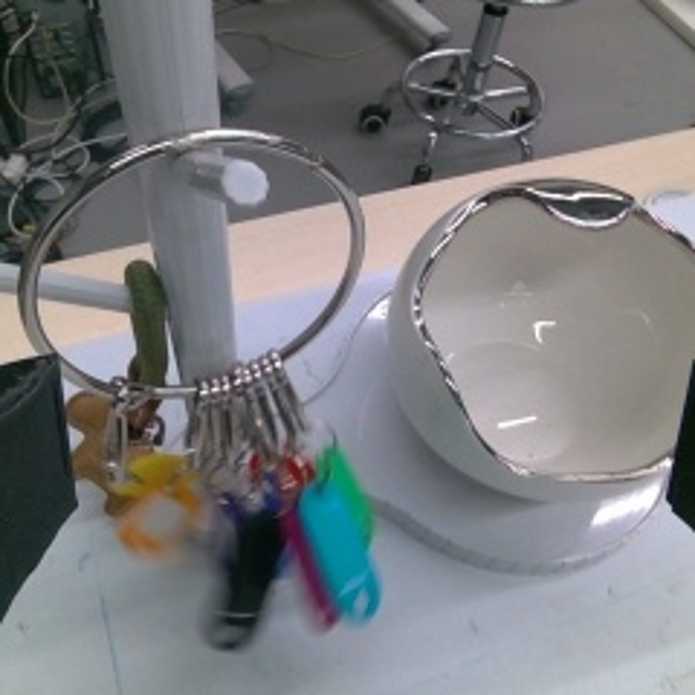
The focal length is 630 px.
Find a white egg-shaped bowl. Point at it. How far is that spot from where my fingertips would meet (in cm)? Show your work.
Where the fingertips would meet: pixel (360, 389), depth ≈ 11.4 cm
White egg-shaped bowl: pixel (557, 311), depth ≈ 30.5 cm
Ahead = object depth − fingertip depth = 30.5 − 11.4 = 19.1 cm
Right of the fingertips ≈ 11.2 cm
Down from the fingertips ≈ -2.5 cm
Total distance = √(ahead² + right² + down²) = √(19.1² + 11.2² + (-2.5)²) = 22.3 cm
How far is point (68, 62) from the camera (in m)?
1.431
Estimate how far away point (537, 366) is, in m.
0.310
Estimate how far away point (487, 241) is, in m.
0.277
